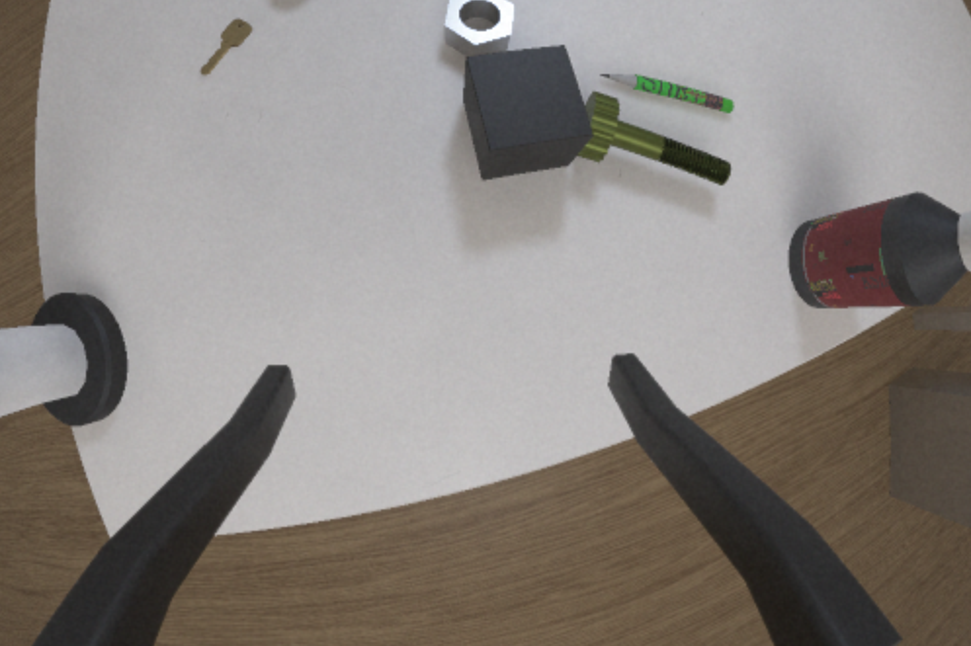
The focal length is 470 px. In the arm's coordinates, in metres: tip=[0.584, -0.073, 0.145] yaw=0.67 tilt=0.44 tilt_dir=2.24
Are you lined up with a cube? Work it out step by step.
Cube: pixel (524, 110)
Where the gripper would land: (449, 348)
Gap right in the picture ≈ 0.039 m
Gap up in the picture ≈ 0.113 m
Picture right, in the arm's axes = (cos(yaw), sin(yaw)) = (cos(0.67), sin(0.67)) = (0.784, 0.621)
Picture up, in the arm's axes = (-sin(yaw), cos(yaw)) = (-0.621, 0.784)
Move = gap right × picture right + gap up × picture up = 0.039 × (0.784, 0.621) + 0.113 × (-0.621, 0.784) = (-0.040, 0.113) m
Target = tip + move = (0.584, -0.073) + (-0.040, 0.113) = (0.544, 0.040) m
Length of the move = √((-0.040)² + 0.113²) = 0.120 m
Lined up (within 0.02 m)? 0.120 ≥ 0.02, so no
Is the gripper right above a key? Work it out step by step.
Key: pixel (229, 40)
Where the gripper would land: (449, 348)
Gap right in the picture ≈ -0.141 m
Gap up in the picture ≈ 0.204 m
Picture right, in the arm's axes = (cos(yaw), sin(yaw)) = (cos(0.67), sin(0.67)) = (0.784, 0.621)
Picture up, in the arm's axes = (-sin(yaw), cos(yaw)) = (-0.621, 0.784)
Move = gap right × picture right + gap up × picture up = -0.141 × (0.784, 0.621) + 0.204 × (-0.621, 0.784) = (-0.237, 0.072) m
Target = tip + move = (0.584, -0.073) + (-0.237, 0.072) = (0.347, -0.001) m
Length of the move = √((-0.237)² + 0.072²) = 0.248 m
Lined up (within 0.02 m)? 0.248 ≥ 0.02, so no
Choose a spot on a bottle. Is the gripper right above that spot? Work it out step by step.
Bottle: pixel (889, 252)
Where the gripper would land: (449, 348)
Gap right in the picture ≈ 0.229 m
Gap up in the picture ≈ 0.041 m
Picture right, in the arm's axes = (cos(yaw), sin(yaw)) = (cos(0.67), sin(0.67)) = (0.784, 0.621)
Picture up, in the arm's axes = (-sin(yaw), cos(yaw)) = (-0.621, 0.784)
Move = gap right × picture right + gap up × picture up = 0.229 × (0.784, 0.621) + 0.041 × (-0.621, 0.784) = (0.154, 0.174) m
Target = tip + move = (0.584, -0.073) + (0.154, 0.174) = (0.738, 0.101) m
Length of the move = √(0.154² + 0.174²) = 0.232 m
Lined up (within 0.02 m)? 0.232 ≥ 0.02, so no
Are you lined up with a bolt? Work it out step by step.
Bolt: pixel (645, 143)
Where the gripper would land: (449, 348)
Gap right in the picture ≈ 0.111 m
Gap up in the picture ≈ 0.108 m
Picture right, in the arm's axes = (cos(yaw), sin(yaw)) = (cos(0.67), sin(0.67)) = (0.784, 0.621)
Picture up, in the arm's axes = (-sin(yaw), cos(yaw)) = (-0.621, 0.784)
Move = gap right × picture right + gap up × picture up = 0.111 × (0.784, 0.621) + 0.108 × (-0.621, 0.784) = (0.020, 0.154) m
Target = tip + move = (0.584, -0.073) + (0.020, 0.154) = (0.604, 0.081) m
Length of the move = √(0.020² + 0.154²) = 0.155 m
Lined up (within 0.02 m)? 0.155 ≥ 0.02, so no
